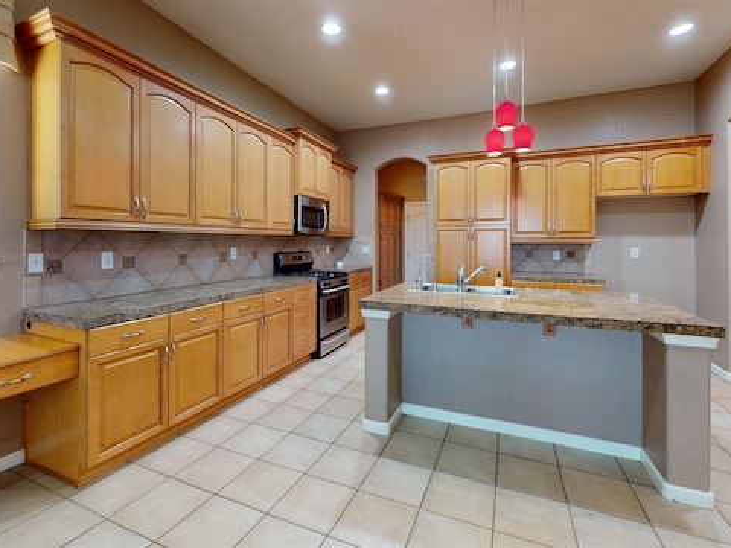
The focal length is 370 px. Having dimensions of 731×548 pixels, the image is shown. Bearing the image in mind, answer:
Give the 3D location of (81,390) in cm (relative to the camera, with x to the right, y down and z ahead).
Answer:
(-146, 60, 186)

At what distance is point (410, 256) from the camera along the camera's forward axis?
23.4ft

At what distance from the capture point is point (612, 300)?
2.33 m

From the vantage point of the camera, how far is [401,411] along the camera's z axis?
2.74m

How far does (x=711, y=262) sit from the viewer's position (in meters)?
3.79

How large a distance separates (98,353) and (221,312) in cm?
90

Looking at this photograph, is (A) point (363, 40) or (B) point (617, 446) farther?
(A) point (363, 40)

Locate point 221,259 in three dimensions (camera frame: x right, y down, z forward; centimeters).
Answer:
(-138, -14, 350)

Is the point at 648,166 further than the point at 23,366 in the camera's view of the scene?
Yes

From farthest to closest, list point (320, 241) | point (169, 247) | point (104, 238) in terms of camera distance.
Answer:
point (320, 241) > point (169, 247) > point (104, 238)

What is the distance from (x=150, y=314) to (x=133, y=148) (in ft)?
3.50

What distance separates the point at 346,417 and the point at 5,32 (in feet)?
9.91

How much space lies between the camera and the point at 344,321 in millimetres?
4702

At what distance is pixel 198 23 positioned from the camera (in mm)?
2972

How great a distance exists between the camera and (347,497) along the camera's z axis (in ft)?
6.12

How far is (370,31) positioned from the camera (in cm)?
309

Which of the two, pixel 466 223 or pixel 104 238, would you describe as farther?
pixel 466 223

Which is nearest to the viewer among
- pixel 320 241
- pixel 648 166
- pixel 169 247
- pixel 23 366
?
pixel 23 366

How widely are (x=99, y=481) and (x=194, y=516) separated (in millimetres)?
660

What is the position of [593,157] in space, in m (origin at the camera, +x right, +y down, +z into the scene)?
(2.53, -1.30, 4.17)

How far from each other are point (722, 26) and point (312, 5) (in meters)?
3.33

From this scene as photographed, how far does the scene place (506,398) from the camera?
249 cm

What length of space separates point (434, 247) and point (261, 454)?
3.18 meters
